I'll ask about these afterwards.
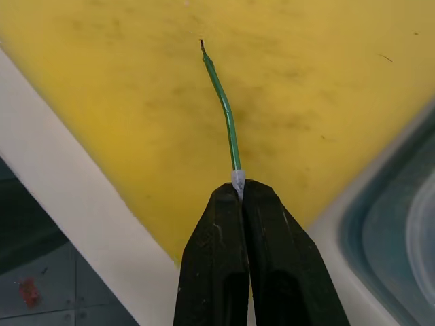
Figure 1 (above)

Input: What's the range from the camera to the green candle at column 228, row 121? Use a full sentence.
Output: The green candle at column 228, row 121 appears at a camera distance of 11.1 cm.
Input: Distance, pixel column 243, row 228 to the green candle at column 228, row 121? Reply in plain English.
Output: Straight-line distance, pixel column 243, row 228 to the green candle at column 228, row 121: 5.3 cm.
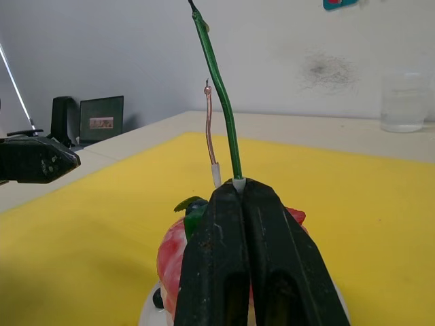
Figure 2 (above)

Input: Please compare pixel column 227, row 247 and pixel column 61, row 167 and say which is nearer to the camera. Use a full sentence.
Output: Pixel column 227, row 247 and pixel column 61, row 167 differ in depth, and the closer of them is pixel column 227, row 247.
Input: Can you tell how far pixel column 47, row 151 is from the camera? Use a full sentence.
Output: From where the picture was taken, pixel column 47, row 151 is about 15.8 cm away.
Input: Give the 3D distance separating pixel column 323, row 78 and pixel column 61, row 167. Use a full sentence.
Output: Between pixel column 323, row 78 and pixel column 61, row 167, the distance is 59.1 cm.
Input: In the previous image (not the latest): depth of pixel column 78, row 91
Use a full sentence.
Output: The camera's distance to pixel column 78, row 91 comes out to 11.6 cm.
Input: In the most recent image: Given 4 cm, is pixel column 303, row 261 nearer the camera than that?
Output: No
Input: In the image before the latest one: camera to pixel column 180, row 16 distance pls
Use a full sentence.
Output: From the look of it, pixel column 180, row 16 is 12.9 cm from the camera.
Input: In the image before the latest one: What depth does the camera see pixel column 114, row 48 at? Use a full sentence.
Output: From where the picture was taken, pixel column 114, row 48 is about 12.2 cm away.
